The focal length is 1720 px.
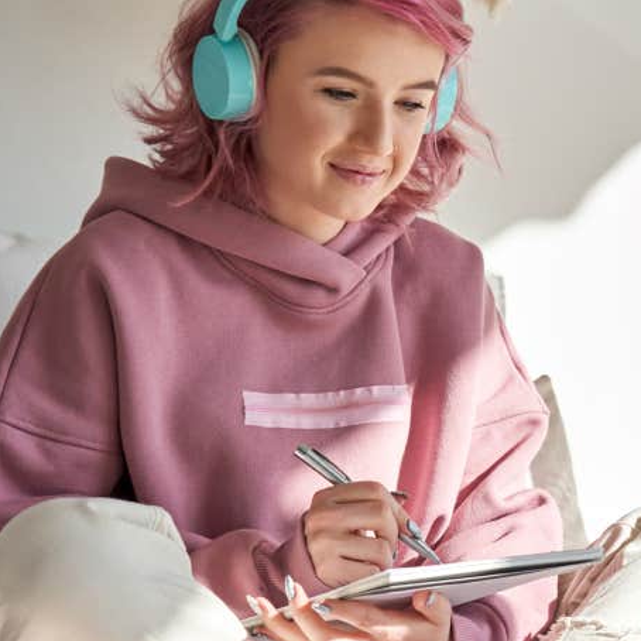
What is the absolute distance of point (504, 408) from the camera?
1.83 metres

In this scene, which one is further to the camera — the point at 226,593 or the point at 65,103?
the point at 65,103

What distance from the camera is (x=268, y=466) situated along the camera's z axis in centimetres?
167

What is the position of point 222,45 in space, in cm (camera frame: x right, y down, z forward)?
(-10, -27, 172)

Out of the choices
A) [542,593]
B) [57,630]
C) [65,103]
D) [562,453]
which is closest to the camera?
[57,630]

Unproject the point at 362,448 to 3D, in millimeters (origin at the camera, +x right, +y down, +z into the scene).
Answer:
(42, 128, 1714)

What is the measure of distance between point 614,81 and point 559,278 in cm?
36

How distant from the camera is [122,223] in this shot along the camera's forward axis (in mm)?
1731

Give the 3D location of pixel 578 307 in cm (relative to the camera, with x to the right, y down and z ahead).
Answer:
(44, -2, 291)

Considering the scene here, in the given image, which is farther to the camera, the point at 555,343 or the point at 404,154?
the point at 555,343

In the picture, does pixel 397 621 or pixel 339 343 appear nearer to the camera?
pixel 397 621

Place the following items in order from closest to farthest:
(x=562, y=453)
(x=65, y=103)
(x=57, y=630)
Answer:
(x=57, y=630) → (x=562, y=453) → (x=65, y=103)

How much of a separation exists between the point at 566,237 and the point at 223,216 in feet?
4.14

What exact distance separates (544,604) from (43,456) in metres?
0.50

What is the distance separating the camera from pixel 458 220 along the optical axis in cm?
282

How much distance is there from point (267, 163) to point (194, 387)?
0.25 m

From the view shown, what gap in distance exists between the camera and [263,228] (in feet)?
5.72

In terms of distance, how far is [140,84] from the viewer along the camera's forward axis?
2621 millimetres

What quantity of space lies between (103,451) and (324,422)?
219 mm

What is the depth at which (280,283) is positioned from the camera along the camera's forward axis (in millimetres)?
1740

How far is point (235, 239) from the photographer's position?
1736 millimetres

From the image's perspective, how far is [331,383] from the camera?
1.73 metres

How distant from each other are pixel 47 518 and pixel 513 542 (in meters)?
0.51
